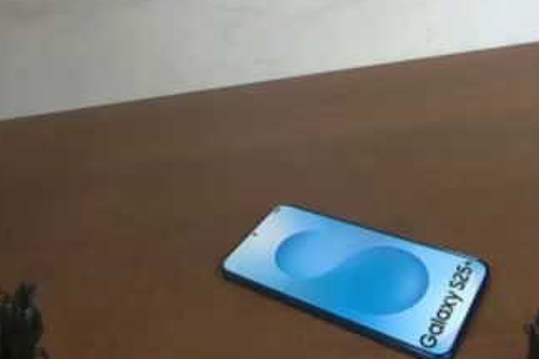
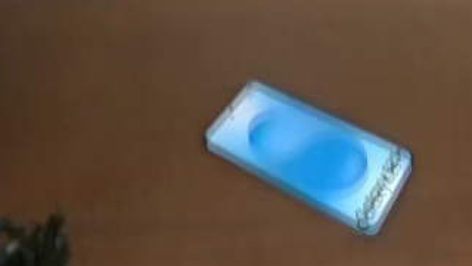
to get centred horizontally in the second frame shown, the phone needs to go left.
